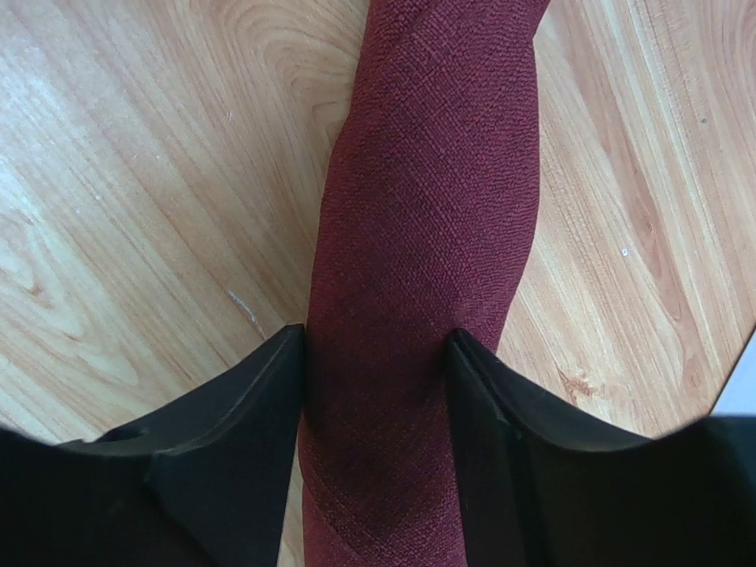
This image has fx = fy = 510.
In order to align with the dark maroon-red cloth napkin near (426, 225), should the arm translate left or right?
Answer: right
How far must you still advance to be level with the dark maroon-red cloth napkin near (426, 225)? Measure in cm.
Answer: 1.3cm
